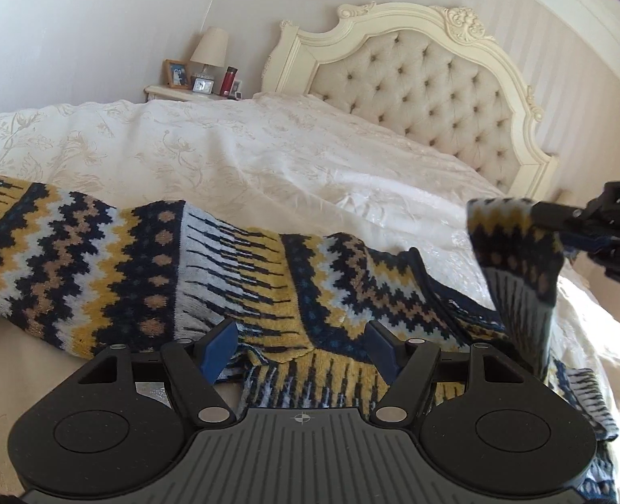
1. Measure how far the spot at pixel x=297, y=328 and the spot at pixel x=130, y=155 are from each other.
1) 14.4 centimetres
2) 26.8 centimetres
2
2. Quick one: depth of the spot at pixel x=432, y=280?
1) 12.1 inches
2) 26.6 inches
1
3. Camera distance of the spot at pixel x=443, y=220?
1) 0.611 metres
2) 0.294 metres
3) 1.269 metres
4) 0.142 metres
1
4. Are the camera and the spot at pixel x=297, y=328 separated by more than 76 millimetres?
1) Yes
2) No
1
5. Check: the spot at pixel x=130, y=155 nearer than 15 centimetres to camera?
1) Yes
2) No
2
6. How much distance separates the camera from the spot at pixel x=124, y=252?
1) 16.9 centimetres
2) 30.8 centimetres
1
